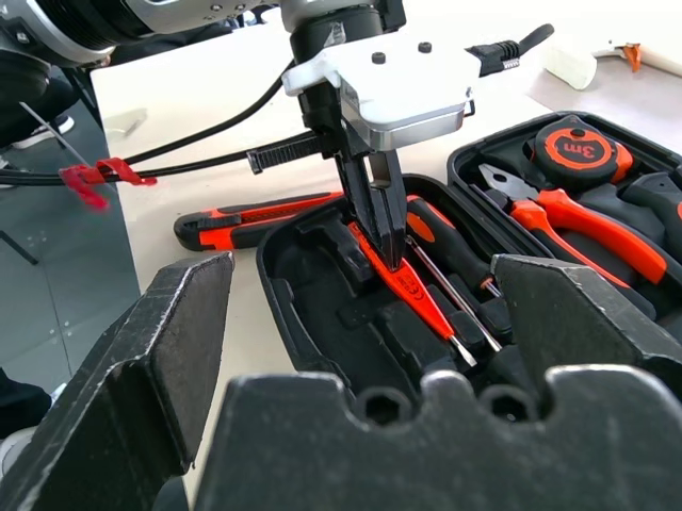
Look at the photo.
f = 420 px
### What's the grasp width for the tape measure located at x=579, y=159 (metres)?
0.060 metres

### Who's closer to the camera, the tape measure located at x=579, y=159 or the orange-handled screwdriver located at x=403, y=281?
the orange-handled screwdriver

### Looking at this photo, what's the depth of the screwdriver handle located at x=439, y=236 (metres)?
0.263 metres

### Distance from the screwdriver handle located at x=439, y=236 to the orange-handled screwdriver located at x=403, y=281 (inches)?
1.6 inches

